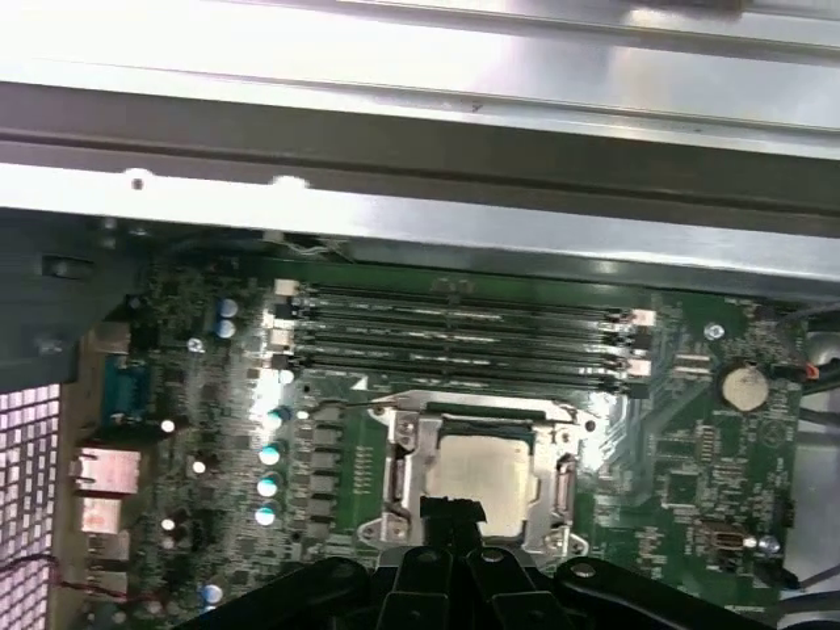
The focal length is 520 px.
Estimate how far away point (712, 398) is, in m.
0.235
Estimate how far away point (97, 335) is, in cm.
20.5
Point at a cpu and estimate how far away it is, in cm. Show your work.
Pixel: (486, 470)
Opposite edges: (427, 477), (533, 492)
Apparent span = sqrt((533 - 427)**2 + (492 - 477)**2) = 107 px
Real span ~ 4.8 cm
Depth = focal length * real span / apparent span = 520 * 4.8 / 107 = 23.3 cm
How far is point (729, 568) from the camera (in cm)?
23.4
